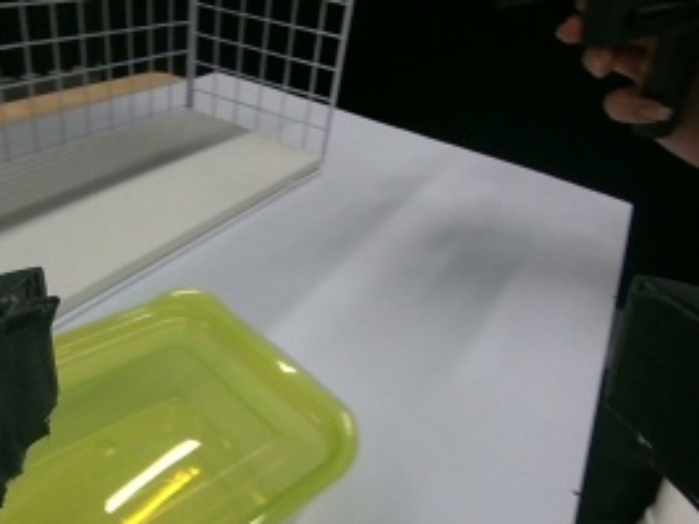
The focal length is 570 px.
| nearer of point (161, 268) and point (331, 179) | Point (161, 268) |
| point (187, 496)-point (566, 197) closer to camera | Point (187, 496) |
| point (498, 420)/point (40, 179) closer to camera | Point (498, 420) |
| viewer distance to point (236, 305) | 33 cm |
